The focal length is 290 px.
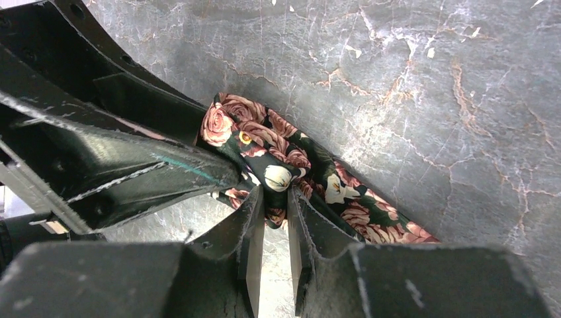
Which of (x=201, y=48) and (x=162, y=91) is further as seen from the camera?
(x=201, y=48)

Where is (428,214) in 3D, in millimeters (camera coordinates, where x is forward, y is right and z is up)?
(124, 65, -24)

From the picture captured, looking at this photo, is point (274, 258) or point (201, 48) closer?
point (274, 258)

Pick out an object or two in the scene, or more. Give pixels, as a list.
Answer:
- tie [370, 212]

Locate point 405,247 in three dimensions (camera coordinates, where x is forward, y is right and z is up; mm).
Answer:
(34, 15, -10)

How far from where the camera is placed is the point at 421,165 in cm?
12.4

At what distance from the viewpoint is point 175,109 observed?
16.4cm

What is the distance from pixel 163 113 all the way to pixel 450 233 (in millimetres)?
157

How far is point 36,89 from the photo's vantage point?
0.369 feet

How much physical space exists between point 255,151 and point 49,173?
92 mm

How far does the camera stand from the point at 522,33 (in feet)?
0.329

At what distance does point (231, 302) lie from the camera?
60 mm

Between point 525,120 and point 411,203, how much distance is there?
2.03 inches

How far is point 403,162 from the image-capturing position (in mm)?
128

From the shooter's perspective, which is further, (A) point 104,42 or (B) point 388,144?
(A) point 104,42

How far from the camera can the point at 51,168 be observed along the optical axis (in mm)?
127

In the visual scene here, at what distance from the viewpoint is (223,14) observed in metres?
0.183

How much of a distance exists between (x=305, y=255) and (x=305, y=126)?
0.095m
